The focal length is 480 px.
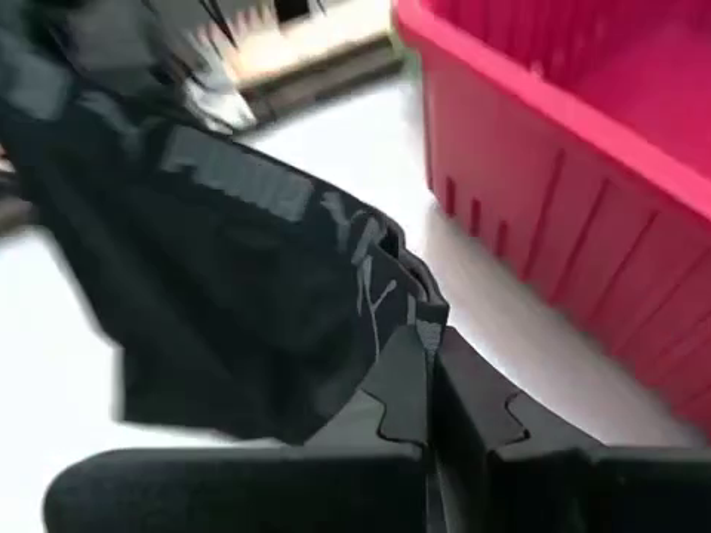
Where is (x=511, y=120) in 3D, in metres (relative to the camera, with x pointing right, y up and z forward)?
(0.096, 0.090, 0.290)

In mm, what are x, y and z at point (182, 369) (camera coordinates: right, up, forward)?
(-74, -44, 209)

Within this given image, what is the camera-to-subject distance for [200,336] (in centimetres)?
20.5

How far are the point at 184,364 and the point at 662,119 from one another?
0.539 meters

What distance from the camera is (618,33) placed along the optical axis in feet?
1.711

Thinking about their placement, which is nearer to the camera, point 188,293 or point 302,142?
point 188,293

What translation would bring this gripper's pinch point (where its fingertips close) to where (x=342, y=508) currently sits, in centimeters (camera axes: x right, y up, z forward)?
(-1.7, 0.1, -7.3)

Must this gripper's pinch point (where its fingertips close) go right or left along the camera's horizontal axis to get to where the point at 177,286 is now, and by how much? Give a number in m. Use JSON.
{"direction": "left", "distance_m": 0.090}

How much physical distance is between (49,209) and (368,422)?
18.1cm

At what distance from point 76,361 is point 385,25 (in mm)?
529

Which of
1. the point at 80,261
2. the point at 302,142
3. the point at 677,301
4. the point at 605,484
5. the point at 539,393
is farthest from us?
the point at 302,142

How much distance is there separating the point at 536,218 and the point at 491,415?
302mm

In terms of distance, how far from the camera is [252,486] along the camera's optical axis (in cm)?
3.5

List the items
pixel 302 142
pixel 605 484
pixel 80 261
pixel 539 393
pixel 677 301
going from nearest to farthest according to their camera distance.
pixel 605 484
pixel 80 261
pixel 677 301
pixel 539 393
pixel 302 142

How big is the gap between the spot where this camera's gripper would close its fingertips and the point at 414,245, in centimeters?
36.5

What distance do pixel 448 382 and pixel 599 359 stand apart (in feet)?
1.211

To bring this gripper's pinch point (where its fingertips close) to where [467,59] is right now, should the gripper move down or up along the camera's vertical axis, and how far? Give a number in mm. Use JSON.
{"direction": "up", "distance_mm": 143}

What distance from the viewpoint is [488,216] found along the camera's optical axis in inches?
15.92

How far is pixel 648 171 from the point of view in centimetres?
22.3

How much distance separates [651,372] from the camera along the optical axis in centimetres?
34.7

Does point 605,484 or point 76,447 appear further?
point 76,447

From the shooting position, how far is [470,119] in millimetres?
326

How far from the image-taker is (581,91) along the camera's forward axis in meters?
0.524

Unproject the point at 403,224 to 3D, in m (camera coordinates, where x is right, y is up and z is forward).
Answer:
(0.049, 0.043, 0.484)

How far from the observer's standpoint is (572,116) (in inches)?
9.83

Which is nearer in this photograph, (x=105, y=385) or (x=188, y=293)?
(x=188, y=293)

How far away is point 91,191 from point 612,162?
0.238 meters
